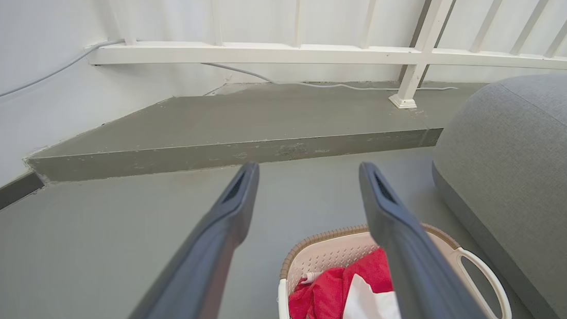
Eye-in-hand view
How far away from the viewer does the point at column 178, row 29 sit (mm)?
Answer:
~695 mm
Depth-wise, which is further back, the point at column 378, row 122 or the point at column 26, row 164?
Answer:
the point at column 378, row 122
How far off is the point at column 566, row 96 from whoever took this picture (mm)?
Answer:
~364 mm
